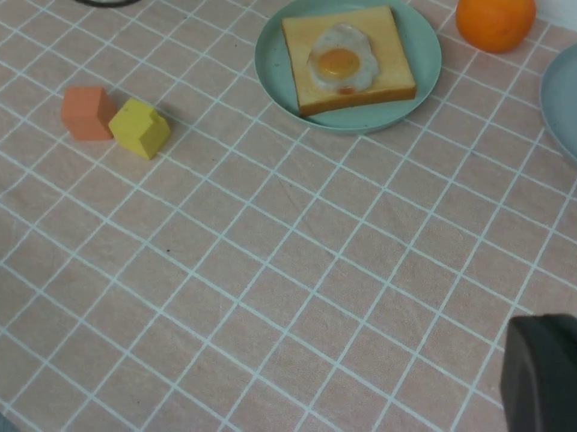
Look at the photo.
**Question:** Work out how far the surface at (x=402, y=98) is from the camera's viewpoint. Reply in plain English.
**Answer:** The estimated depth of the surface at (x=402, y=98) from the camera is 21.0 in.

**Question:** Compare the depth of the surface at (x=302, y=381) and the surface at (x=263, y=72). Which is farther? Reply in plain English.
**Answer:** Of the pair the surface at (x=302, y=381) and the surface at (x=263, y=72), the one farther out is the surface at (x=263, y=72).

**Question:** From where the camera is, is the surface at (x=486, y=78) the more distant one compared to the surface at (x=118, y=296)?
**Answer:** Yes

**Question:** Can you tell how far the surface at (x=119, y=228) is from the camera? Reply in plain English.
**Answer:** The scene depth at the surface at (x=119, y=228) is 19.5 in.

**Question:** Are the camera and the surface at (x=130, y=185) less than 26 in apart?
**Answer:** Yes

